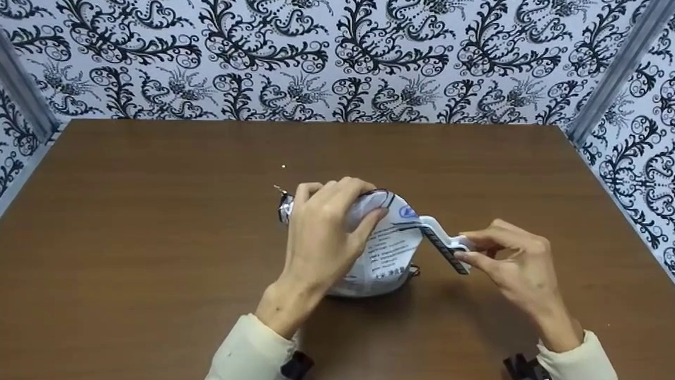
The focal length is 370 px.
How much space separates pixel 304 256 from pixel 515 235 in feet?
0.830

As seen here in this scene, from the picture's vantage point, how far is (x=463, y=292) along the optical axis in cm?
55.4

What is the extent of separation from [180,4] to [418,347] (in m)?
0.665

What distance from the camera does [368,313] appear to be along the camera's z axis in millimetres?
524

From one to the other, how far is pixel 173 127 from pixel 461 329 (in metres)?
0.700

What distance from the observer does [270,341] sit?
0.342 meters

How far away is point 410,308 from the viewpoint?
53.4 centimetres

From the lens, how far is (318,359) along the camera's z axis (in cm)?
47.6

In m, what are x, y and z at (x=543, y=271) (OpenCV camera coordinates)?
(0.233, 0.093, 0.408)

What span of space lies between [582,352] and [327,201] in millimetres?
311

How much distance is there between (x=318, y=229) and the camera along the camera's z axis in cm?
36.9

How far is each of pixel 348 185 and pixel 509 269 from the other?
0.219 metres

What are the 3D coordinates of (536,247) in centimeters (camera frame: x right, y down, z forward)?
(22.7, 6.5, 41.3)

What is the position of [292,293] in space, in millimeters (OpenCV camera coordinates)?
(-44, 102, 360)

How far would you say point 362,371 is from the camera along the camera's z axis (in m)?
0.470

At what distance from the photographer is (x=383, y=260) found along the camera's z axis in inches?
17.69

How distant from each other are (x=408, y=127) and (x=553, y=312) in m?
0.536

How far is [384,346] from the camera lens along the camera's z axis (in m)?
0.494
